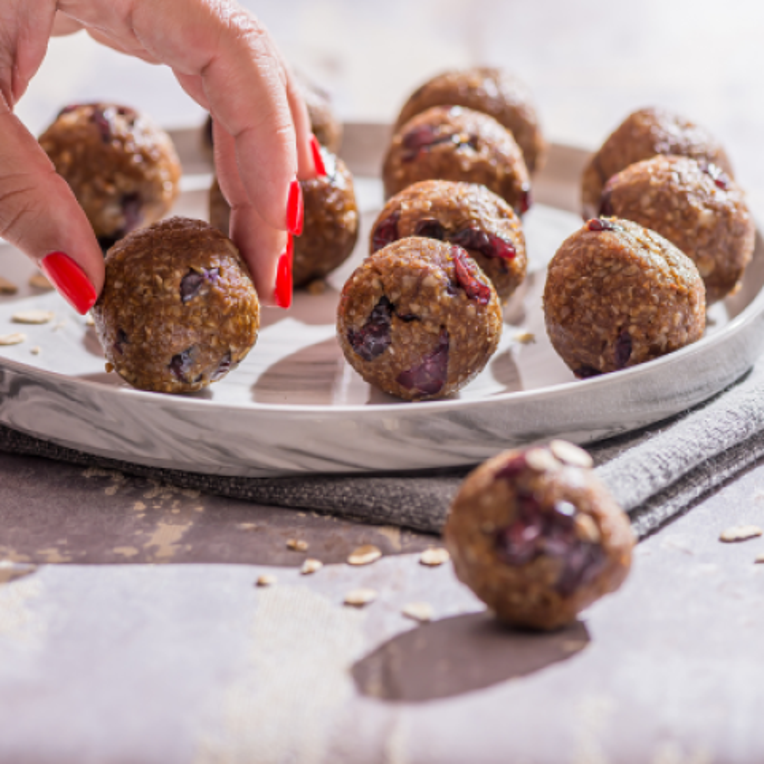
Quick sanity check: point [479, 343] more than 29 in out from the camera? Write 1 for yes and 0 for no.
0

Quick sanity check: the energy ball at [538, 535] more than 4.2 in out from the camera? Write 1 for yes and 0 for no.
1

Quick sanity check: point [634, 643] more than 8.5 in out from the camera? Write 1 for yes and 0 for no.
1

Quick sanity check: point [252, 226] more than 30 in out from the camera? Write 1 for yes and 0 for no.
0

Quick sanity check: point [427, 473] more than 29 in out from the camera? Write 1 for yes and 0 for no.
0

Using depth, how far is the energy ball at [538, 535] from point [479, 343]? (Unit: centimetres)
Approx. 7.4 cm.

